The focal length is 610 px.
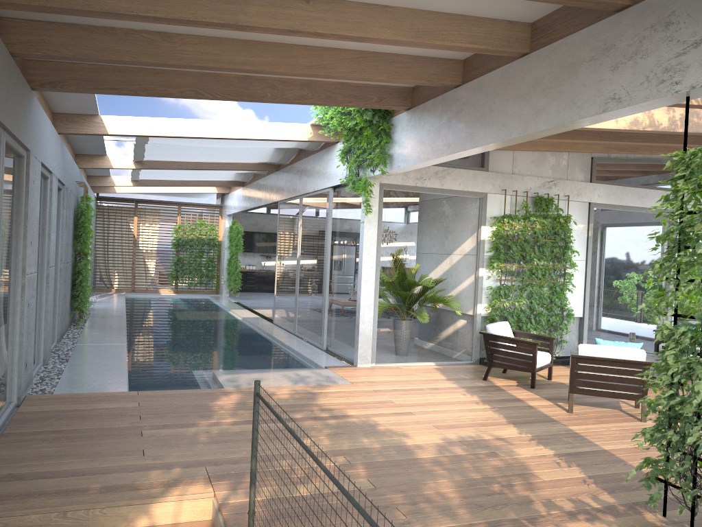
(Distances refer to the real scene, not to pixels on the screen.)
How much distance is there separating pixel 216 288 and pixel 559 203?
46.5ft

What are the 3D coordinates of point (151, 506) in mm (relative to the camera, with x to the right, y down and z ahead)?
(-1267, 1547, 3869)

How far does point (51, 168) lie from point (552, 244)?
24.1 ft

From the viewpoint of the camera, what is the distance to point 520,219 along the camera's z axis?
9.41 metres

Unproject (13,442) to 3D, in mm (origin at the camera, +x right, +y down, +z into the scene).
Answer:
(-2671, 1413, 4810)

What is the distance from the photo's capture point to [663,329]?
12.5ft

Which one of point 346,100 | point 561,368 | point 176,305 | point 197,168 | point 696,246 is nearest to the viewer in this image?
point 696,246

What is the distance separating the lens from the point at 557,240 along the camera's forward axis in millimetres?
9683

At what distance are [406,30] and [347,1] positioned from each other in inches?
20.6

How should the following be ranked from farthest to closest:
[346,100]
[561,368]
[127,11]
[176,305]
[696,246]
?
1. [176,305]
2. [561,368]
3. [346,100]
4. [127,11]
5. [696,246]

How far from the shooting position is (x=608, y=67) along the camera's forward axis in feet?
14.3

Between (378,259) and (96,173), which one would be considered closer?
(378,259)

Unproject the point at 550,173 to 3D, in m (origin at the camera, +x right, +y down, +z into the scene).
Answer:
(3.23, -1.46, 9.82)

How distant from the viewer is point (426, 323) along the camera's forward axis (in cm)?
914

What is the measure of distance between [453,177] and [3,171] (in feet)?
20.1

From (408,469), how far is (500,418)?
1929mm

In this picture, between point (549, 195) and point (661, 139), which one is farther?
point (549, 195)

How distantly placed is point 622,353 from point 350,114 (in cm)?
451

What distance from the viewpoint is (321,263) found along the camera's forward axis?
34.5 ft

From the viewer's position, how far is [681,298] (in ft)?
12.5

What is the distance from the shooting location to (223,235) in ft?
68.8

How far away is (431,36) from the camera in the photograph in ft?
16.1

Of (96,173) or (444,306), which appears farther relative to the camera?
(96,173)
